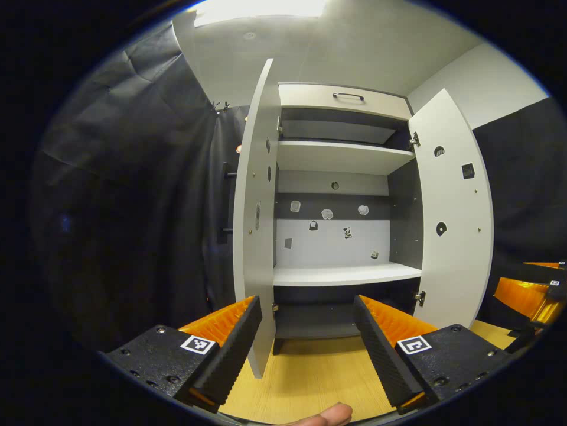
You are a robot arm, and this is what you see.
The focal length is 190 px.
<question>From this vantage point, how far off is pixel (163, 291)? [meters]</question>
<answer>0.569 m</answer>
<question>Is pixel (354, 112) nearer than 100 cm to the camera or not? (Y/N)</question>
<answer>Y</answer>
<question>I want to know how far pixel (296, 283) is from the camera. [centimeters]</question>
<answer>46.9 cm</answer>
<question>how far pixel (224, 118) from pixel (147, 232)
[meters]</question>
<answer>0.868 m</answer>
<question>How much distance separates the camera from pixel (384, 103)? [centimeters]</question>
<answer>49.9 cm</answer>
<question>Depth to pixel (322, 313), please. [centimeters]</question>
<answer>65.7 cm</answer>
